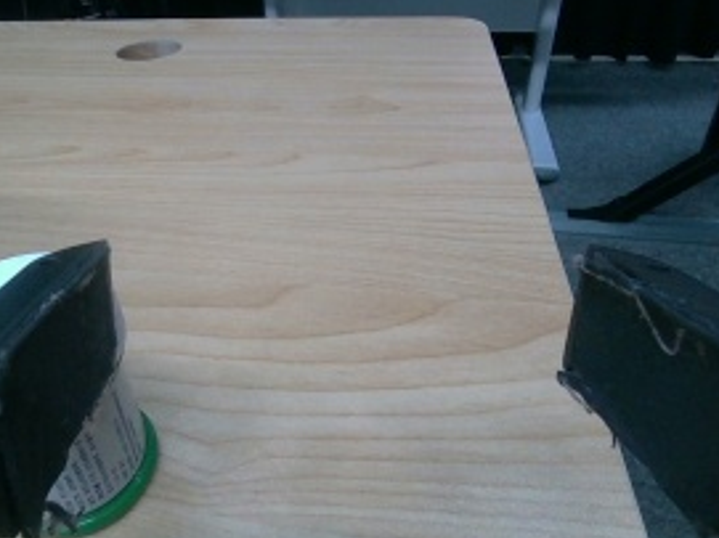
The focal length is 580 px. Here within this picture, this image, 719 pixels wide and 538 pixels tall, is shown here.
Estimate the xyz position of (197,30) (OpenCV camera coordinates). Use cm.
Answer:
(-13.2, -19.6, 45.2)

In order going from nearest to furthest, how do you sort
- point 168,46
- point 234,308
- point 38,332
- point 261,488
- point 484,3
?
1. point 38,332
2. point 261,488
3. point 234,308
4. point 168,46
5. point 484,3

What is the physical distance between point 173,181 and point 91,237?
5.1 centimetres

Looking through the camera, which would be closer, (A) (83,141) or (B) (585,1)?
(A) (83,141)

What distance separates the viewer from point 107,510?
5.15 inches

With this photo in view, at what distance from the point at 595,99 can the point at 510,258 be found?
1.828m

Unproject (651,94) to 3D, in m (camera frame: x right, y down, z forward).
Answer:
(0.889, -0.542, 1.884)

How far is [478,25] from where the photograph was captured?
17.99 inches

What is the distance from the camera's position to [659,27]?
1.892m

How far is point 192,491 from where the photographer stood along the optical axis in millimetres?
140

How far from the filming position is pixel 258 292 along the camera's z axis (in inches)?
7.86

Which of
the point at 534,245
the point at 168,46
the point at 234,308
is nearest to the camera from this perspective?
the point at 234,308

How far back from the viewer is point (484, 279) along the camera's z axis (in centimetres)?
21.0

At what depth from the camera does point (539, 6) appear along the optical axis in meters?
1.283

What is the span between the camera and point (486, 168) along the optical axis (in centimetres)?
27.3

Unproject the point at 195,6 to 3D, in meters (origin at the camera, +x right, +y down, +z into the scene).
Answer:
(-0.492, -0.787, 1.648)

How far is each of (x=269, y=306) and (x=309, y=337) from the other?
2.0 centimetres

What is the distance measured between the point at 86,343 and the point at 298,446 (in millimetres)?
81

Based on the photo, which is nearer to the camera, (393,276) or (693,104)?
(393,276)

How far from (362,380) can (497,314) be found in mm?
54

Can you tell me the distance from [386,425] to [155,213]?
5.47 inches

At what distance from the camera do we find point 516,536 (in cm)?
13.7

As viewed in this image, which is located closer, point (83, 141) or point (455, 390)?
point (455, 390)
